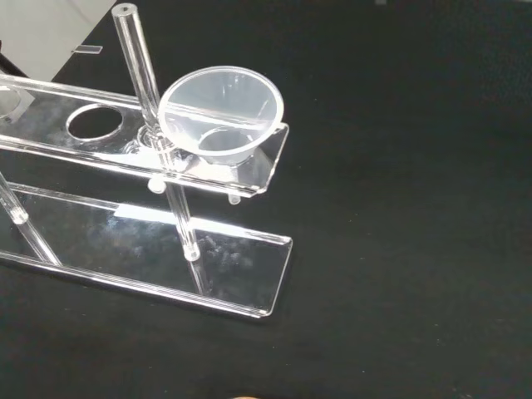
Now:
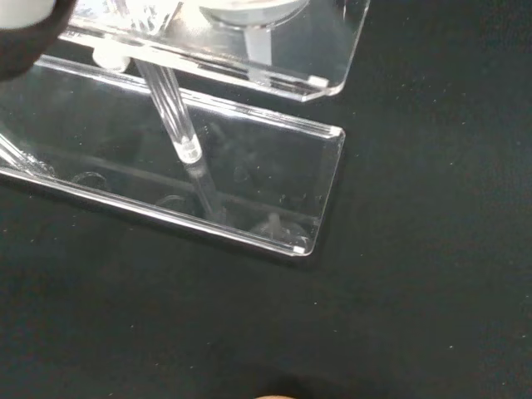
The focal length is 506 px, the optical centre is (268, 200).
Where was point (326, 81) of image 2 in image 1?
[258, 187]
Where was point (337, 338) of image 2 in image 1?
[288, 368]
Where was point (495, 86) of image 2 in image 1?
[388, 211]
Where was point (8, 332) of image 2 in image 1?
[66, 373]
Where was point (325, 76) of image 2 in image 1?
[258, 185]
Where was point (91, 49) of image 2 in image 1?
[129, 196]
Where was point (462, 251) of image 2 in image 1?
[369, 311]
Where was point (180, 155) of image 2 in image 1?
[185, 255]
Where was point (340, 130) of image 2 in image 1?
[289, 238]
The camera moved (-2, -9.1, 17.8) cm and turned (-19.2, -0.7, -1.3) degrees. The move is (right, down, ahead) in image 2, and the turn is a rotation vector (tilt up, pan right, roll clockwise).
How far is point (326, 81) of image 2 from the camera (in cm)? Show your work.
Same point in image 1: (258, 187)
Lens distortion: small
Without the rotation = (258, 187) rotated by (19.2, 0.7, 1.3) degrees = (266, 9)
Shift in y = 9 - 81 = -72 px
Pixels from centre = 9 - 200 = -191 px
Depth = (focal length * move down - pixels from centre * move ahead) / shift = (506 * (-9.1) - (-191) * 17.8) / (-72) = (-4604.6 - (-3399.8)) / (-72) = -1204.8 / (-72) = 16.7 cm
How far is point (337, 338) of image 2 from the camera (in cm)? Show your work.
Same point in image 1: (288, 368)
Lens distortion: small
Without the rotation = (288, 368) rotated by (19.2, 0.7, 1.3) degrees = (291, 193)
Shift in y = 193 - 338 = -145 px
Pixels from centre = 193 - 200 = -7 px
Depth = (focal length * move down - pixels from centre * move ahead) / shift = (506 * (-9.1) - (-7) * 17.8) / (-145) = (-4604.6 - (-124.6)) / (-145) = -4480 / (-145) = 30.9 cm
